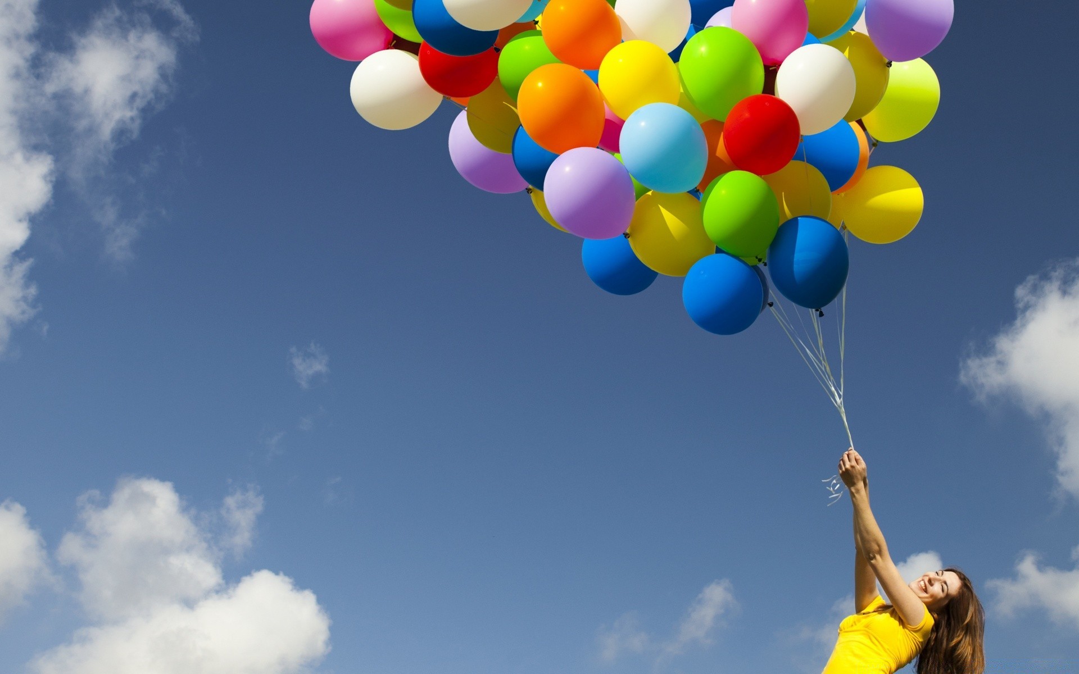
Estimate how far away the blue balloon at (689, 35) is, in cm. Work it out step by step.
Edge pixels: (696, 27), (671, 59)
Actual span ≈ 26.6 cm
Span in pixels = √((696 − 671)² + (59 − 27)²) = 41 px
Focal length ≈ 880 px
Depth = focal length × actual span ÷ span in pixels = 880 × 26.6 ÷ 41 = 570.9 cm
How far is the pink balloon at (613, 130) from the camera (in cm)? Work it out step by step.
Edge pixels: (604, 103), (617, 152)
Actual span ≈ 32.3 cm
Span in pixels = √((617 − 604)² + (152 − 103)²) = 51 px
Depth = focal length × actual span ÷ span in pixels = 880 × 32.3 ÷ 51 = 557.3 cm
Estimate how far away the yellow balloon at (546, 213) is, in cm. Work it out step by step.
Edge pixels: (526, 188), (568, 233)
Actual span ≈ 43.0 cm
Span in pixels = √((568 − 526)² + (233 − 188)²) = 62 px
Depth = focal length × actual span ÷ span in pixels = 880 × 43.0 ÷ 62 = 610.3 cm
